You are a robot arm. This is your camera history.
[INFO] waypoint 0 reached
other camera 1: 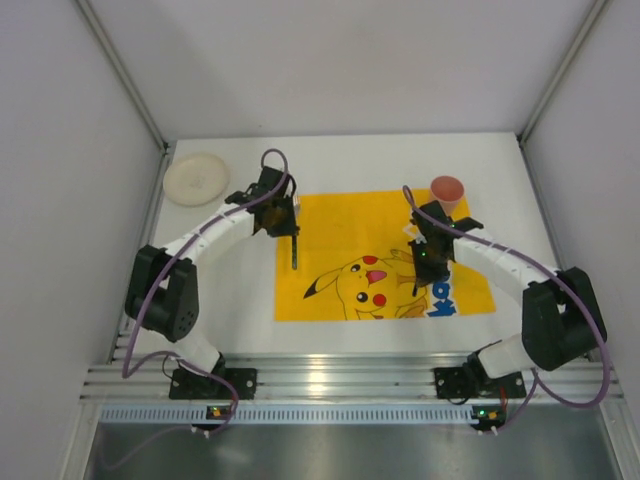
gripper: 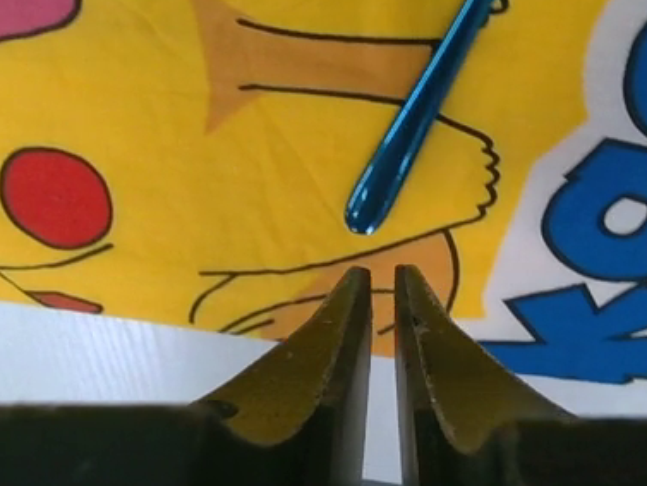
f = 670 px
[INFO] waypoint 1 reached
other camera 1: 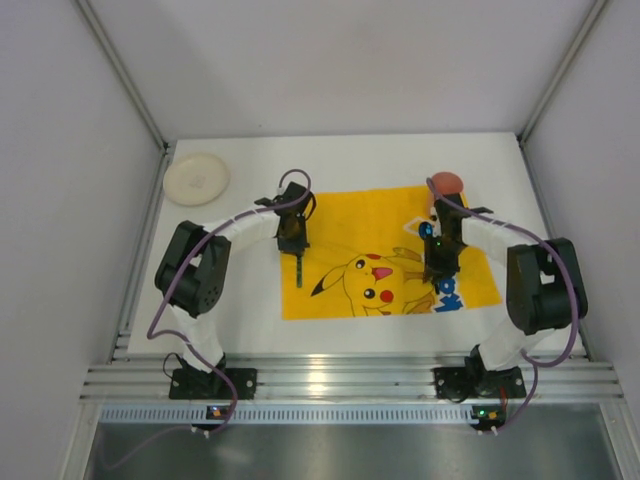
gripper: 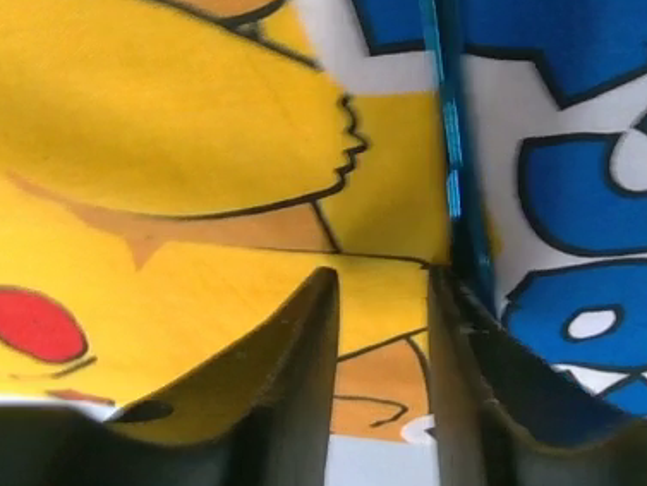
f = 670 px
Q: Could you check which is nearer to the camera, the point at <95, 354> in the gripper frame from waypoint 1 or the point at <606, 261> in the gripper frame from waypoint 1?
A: point at <606, 261> in the gripper frame from waypoint 1
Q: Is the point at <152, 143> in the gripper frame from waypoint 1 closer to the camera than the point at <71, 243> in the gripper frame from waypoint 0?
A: yep
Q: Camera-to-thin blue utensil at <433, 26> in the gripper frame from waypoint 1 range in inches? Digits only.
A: 3.9
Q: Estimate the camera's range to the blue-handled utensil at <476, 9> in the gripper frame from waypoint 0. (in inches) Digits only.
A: 5.3
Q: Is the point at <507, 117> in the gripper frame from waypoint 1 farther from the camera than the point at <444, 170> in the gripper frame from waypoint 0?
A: nope
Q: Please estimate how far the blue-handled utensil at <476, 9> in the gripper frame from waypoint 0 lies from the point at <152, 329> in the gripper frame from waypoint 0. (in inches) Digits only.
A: 5.8
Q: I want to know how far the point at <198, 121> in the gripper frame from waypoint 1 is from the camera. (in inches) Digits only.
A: 4.9
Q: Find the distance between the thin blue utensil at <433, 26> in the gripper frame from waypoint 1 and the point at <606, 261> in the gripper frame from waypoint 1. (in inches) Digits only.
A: 2.4
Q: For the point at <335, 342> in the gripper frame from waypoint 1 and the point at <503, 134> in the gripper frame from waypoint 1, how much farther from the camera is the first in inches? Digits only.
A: 1.0
